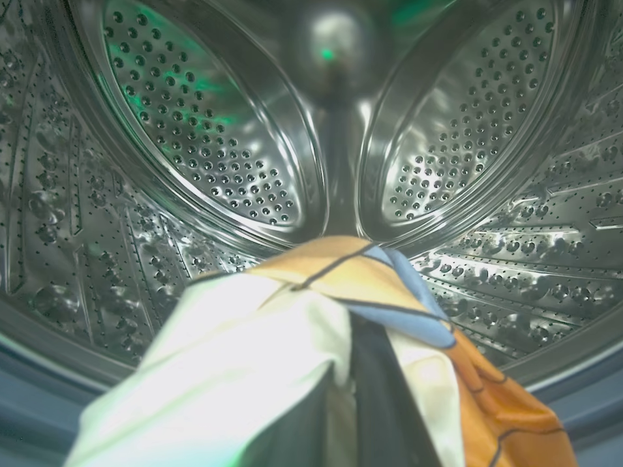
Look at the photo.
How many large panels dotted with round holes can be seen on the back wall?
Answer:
There are two large panels with round holes on the back wall.
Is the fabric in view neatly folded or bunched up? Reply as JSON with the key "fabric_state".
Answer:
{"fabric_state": "bunched up"}
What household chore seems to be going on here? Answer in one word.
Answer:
Laundry
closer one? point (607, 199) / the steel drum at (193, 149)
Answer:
The closer one is point (607, 199).
